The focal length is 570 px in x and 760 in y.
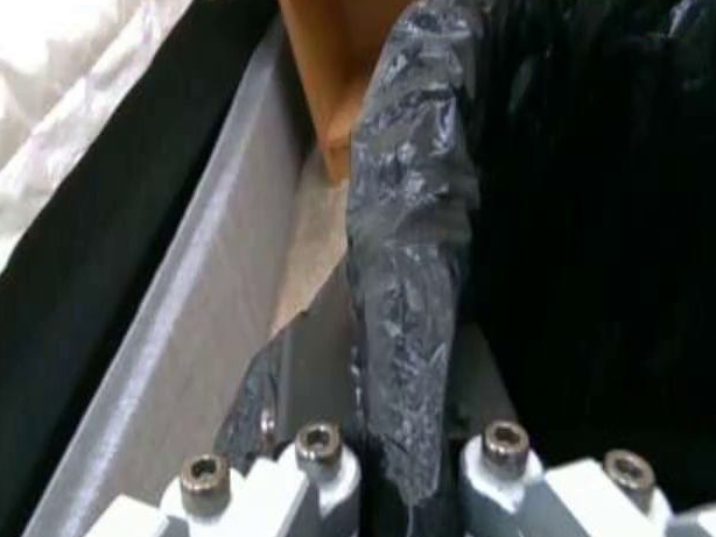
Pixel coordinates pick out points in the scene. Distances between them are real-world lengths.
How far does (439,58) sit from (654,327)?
12.9 centimetres

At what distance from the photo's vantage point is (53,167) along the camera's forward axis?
0.455m

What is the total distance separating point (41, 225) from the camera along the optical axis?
481mm

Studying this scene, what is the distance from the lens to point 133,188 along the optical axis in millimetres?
612

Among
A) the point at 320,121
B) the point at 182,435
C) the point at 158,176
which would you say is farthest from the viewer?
the point at 320,121

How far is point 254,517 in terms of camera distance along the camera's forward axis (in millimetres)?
75

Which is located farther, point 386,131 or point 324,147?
point 324,147

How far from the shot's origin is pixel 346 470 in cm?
8.9

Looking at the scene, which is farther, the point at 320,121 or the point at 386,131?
the point at 320,121

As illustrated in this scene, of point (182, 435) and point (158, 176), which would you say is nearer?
point (182, 435)

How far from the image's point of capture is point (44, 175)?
446mm

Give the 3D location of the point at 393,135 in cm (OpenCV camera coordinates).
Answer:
(0.7, -2.0, 11.9)

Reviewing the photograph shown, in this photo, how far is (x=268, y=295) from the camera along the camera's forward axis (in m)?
0.817

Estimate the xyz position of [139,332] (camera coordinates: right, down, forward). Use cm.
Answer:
(-22.3, 4.9, 56.1)

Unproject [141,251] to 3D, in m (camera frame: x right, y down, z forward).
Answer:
(-0.237, -0.014, 0.608)

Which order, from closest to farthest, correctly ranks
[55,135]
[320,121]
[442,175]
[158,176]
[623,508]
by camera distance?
[623,508], [442,175], [55,135], [158,176], [320,121]

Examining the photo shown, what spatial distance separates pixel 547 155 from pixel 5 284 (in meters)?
0.436

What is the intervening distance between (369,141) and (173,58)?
0.664m

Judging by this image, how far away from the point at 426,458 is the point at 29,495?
46.7cm

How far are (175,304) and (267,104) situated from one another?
0.377 metres

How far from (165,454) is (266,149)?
0.439 metres

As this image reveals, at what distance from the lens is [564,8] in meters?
0.153

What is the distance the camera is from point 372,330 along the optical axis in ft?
0.330
